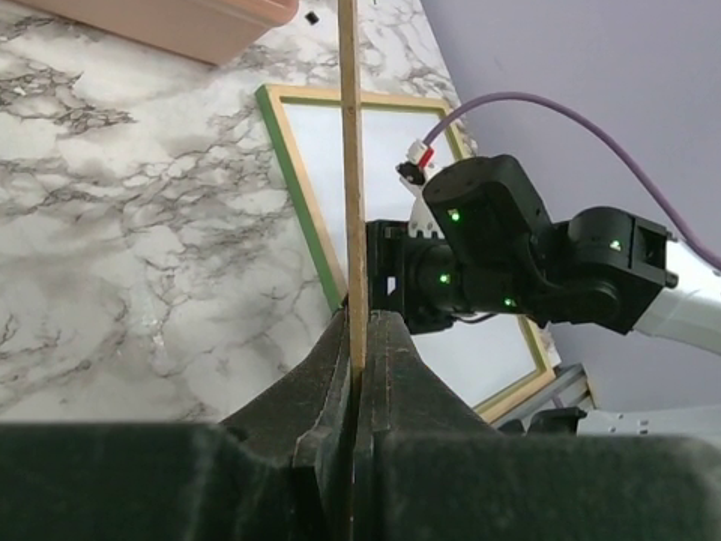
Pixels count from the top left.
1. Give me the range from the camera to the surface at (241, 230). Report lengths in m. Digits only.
0.575
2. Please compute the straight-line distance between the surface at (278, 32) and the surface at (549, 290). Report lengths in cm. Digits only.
48.3
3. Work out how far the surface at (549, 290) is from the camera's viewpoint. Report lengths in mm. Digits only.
405
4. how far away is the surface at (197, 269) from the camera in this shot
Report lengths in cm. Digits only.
53.1
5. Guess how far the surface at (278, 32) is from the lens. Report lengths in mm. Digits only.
705
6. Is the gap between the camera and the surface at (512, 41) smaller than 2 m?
Yes.
